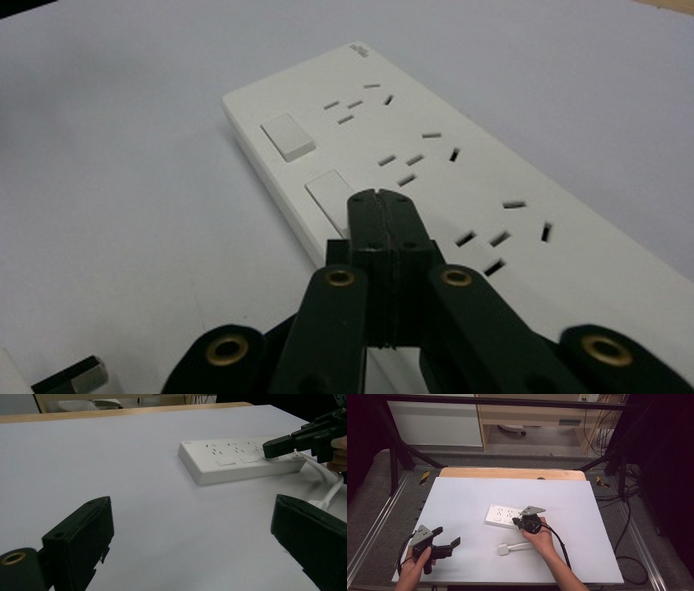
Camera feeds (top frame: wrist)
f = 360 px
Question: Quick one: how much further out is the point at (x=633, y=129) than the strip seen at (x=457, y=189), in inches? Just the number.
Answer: 1.7

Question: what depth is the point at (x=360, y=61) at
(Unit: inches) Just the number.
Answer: 7.3

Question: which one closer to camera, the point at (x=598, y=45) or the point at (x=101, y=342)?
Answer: point at (x=101, y=342)

